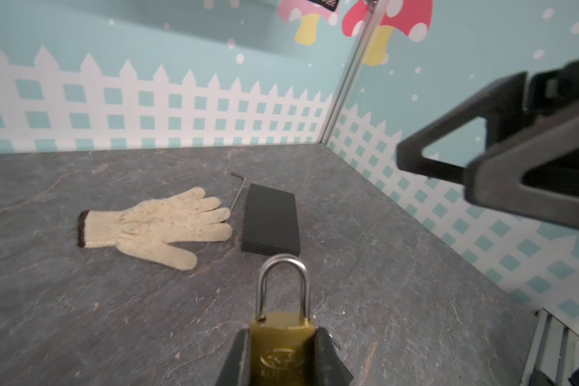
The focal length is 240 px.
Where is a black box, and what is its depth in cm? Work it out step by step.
Position in the image: (271, 226)
Edge pixels: (245, 218), (297, 224)
Size in pixels = sqrt((297 - 245)^2 + (224 - 218)^2) = 52 px
Physical size ≈ 10.0 cm
Depth = focal length * physical size / size in pixels = 240 * 10.0 / 52 = 46.2 cm
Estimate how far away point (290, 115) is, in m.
0.782
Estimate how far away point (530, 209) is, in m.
0.084
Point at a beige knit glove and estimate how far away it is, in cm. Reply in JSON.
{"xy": [178, 218], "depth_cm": 40.9}
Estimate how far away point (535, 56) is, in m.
0.478
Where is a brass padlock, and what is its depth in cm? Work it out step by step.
Position in the image: (283, 332)
Edge pixels: (250, 323), (313, 323)
Size in pixels = 313 - 250 = 63 px
Physical size ≈ 2.4 cm
Depth = focal length * physical size / size in pixels = 240 * 2.4 / 63 = 9.1 cm
